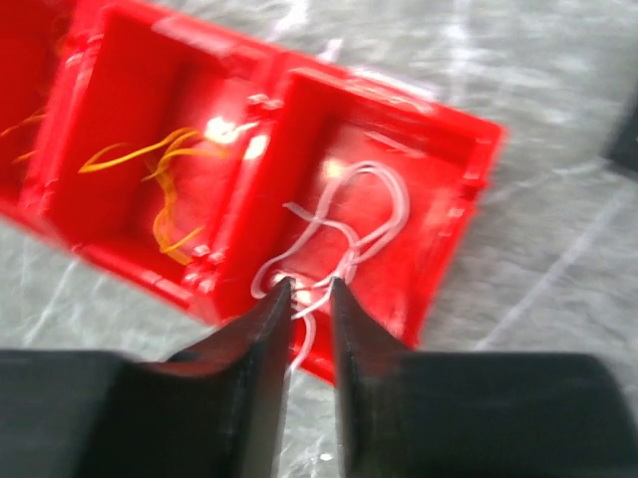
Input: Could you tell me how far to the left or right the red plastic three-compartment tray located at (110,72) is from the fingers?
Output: left 13.2 cm
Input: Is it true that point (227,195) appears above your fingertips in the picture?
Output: yes
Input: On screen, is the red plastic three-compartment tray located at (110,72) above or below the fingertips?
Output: above
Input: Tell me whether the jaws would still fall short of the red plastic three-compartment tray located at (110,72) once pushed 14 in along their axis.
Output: no
